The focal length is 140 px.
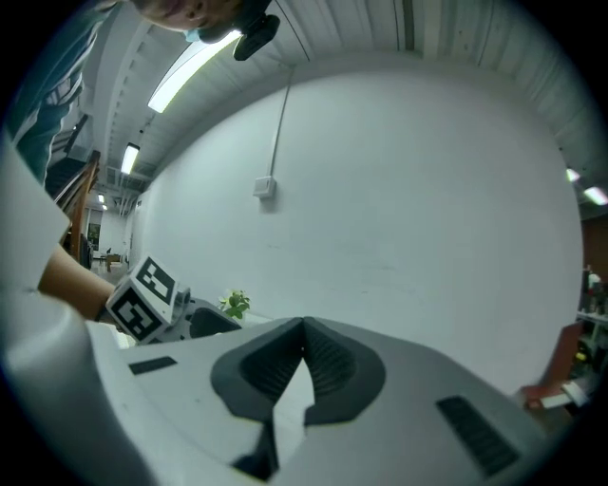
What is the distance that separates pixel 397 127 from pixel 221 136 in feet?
3.979

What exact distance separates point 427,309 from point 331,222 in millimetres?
451

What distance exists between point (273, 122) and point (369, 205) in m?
0.746

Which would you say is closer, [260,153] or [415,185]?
[415,185]

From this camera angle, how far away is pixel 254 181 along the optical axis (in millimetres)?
680

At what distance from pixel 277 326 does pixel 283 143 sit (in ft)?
2.597

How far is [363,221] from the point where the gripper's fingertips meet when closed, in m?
0.440

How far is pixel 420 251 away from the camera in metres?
0.393

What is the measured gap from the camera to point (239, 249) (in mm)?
670

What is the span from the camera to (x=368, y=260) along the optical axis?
0.456 meters

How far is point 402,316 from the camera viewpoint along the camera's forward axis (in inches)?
15.45

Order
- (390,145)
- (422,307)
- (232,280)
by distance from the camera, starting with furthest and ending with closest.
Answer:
(232,280) > (390,145) > (422,307)

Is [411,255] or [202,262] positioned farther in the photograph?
[202,262]

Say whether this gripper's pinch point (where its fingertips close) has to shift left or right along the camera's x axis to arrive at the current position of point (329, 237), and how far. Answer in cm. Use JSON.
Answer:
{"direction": "right", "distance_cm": 9.2}

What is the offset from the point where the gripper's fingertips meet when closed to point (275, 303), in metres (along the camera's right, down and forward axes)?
(-0.118, 0.192, 0.463)

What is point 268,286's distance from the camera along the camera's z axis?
590 millimetres

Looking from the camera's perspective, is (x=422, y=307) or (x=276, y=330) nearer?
(x=276, y=330)

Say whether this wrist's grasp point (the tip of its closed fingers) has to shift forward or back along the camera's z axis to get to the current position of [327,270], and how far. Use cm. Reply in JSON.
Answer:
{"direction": "forward", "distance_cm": 39.9}

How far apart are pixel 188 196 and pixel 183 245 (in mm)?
418

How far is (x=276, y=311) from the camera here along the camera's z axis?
564 mm

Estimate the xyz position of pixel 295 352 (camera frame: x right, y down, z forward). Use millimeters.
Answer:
(-7, 81, 92)

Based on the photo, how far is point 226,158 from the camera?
31.80 inches

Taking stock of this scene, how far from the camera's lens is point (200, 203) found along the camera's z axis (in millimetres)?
866

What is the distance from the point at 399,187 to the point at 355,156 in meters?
0.209

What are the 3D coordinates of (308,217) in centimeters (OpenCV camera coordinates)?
(1.0, -10.5, 55.0)

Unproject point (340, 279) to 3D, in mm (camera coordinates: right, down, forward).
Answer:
(121, 121, 484)

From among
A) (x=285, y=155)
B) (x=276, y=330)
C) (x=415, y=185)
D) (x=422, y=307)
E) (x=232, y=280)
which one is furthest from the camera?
(x=232, y=280)
